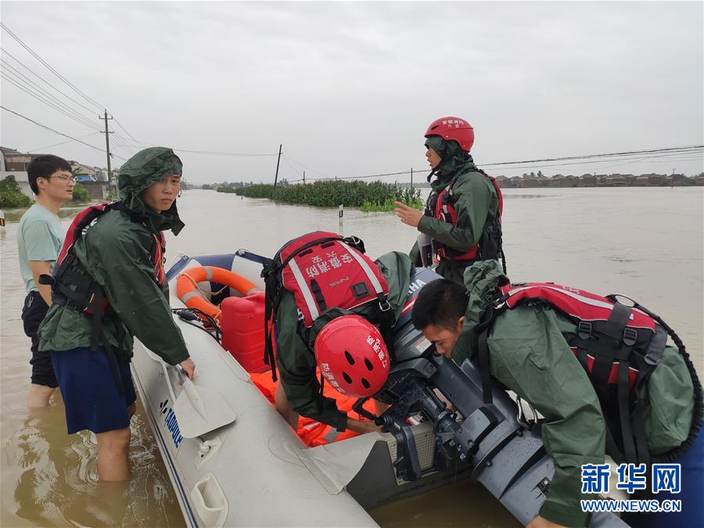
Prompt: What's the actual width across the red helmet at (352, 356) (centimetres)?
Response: 20.5 cm

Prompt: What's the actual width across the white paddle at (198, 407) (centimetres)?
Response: 18.9 cm

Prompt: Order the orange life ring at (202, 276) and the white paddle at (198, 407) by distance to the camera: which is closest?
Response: the white paddle

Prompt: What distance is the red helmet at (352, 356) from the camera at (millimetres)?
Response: 1686 mm

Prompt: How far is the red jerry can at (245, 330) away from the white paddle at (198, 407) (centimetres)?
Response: 82.6 cm

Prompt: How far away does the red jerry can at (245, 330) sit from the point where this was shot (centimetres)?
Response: 291.8 cm

